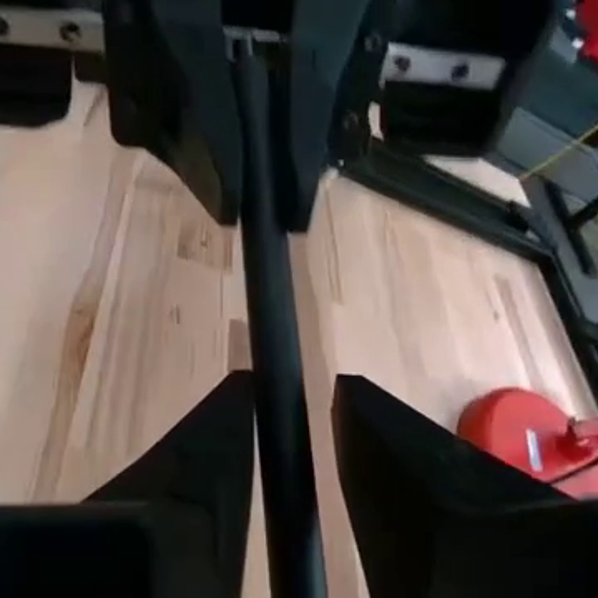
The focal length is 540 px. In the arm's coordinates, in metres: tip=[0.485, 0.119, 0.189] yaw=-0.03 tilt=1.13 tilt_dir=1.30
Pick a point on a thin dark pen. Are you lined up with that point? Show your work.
Thin dark pen: pixel (264, 249)
Going straight down, the gripper lands at: (81, 591)
Offset right in the picture ~ -0.013 m (as if seen from straight overhead; perspective puts the point's pixel right of the landing spot)
Offset up in the picture ~ 0.025 m
Picture right, in the arm's axes = (cos(yaw), sin(yaw)) = (cos(-0.03), sin(-0.03)) = (1.000, -0.030)
Picture up, in the arm's axes = (-sin(yaw), cos(yaw)) = (0.030, 1.000)
Move = offset right * picture right + offset up * picture up = -0.013 * (1.000, -0.030) + 0.025 * (0.030, 1.000) = (-0.012, 0.025) m
New position = tip + move = (0.485, 0.119) + (-0.012, 0.025) = (0.473, 0.144) m
Distance to move = sqrt((-0.012)**2 + 0.025**2) = 0.028 m
Lined up (within 0.02 m)? 0.028 >= 0.02, so no
